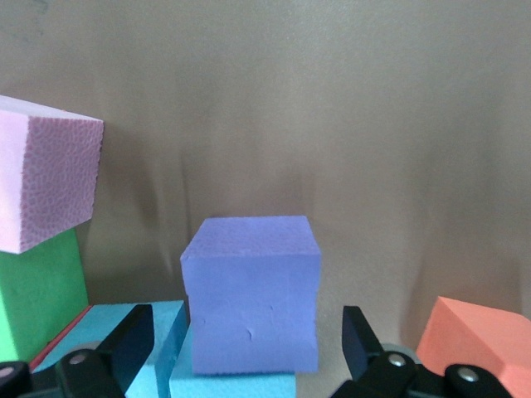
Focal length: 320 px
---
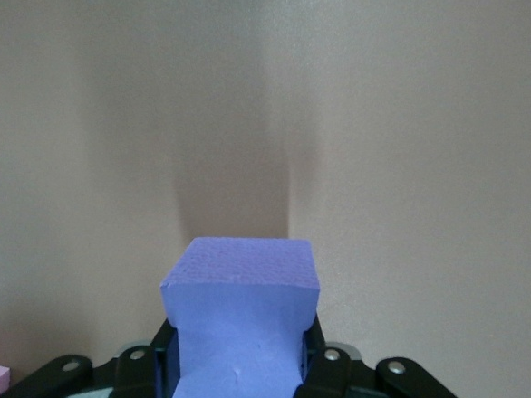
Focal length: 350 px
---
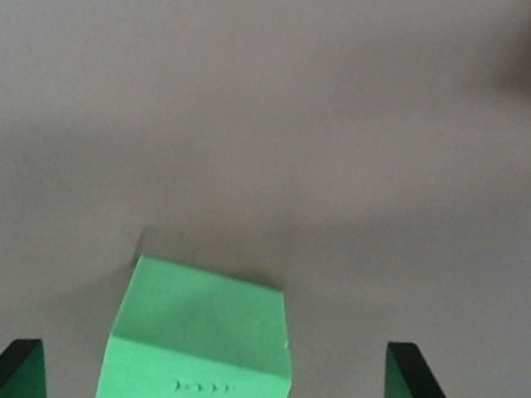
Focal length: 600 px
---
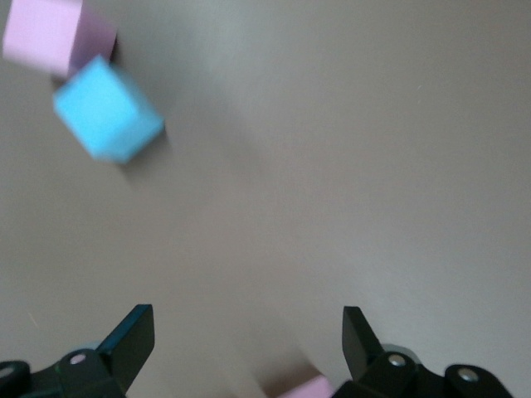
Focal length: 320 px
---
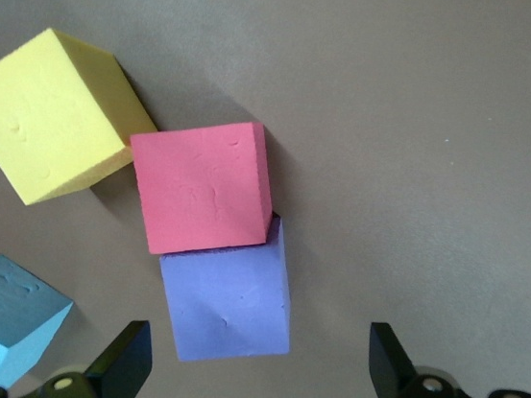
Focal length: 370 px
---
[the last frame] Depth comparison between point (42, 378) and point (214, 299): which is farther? Point (42, 378) is the farther one.
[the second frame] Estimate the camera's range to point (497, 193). 8.8 inches.
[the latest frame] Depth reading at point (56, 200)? About 9.9 inches from the camera.
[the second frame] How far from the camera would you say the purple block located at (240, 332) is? 5.2 inches from the camera.
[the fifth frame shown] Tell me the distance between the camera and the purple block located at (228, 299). Its depth is about 7.5 inches.
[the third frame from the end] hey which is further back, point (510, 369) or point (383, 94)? It would be point (510, 369).
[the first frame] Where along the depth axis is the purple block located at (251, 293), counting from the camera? Roughly 5.3 inches from the viewpoint.
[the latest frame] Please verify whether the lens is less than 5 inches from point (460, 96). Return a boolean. False
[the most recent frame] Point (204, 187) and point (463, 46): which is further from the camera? Looks like point (463, 46).
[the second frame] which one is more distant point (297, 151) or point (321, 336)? point (297, 151)
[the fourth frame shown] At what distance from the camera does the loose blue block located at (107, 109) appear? The loose blue block located at (107, 109) sits about 11.2 inches away.
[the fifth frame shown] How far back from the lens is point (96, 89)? I'd estimate 7.3 inches.
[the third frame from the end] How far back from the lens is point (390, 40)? It's about 8.7 inches away.
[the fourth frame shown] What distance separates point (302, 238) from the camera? 13.7 inches from the camera.
